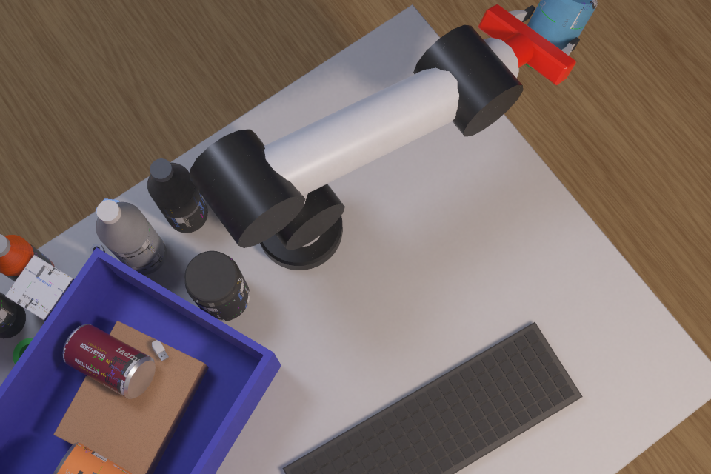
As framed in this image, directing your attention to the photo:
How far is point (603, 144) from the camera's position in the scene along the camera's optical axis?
2.319m

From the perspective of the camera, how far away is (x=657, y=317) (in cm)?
141.0

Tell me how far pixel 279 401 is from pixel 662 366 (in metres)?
0.576

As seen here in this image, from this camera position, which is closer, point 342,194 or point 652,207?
point 342,194

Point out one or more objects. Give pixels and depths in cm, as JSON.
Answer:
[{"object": "USB stick", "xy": [159, 350], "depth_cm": 134.5}, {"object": "box", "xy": [138, 418], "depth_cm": 132.9}]

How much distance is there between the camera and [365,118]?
1.175 meters

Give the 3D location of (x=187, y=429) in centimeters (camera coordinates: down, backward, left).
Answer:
(28.4, -136.7, 24.8)

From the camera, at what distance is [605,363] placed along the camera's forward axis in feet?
4.565

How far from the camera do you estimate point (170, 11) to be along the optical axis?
95.99 inches

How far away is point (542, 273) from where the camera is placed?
143.2cm

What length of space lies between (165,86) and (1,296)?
45.19 inches

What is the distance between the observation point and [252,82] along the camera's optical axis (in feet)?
7.798

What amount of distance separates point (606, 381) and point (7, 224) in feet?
5.047

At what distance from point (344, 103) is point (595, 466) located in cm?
68.7

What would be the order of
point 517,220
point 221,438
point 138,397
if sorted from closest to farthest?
point 221,438 < point 138,397 < point 517,220

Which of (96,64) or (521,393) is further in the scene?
(96,64)

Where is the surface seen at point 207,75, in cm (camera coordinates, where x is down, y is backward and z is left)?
(-41.5, -238.4, 38.3)

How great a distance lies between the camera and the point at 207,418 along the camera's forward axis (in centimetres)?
137.1
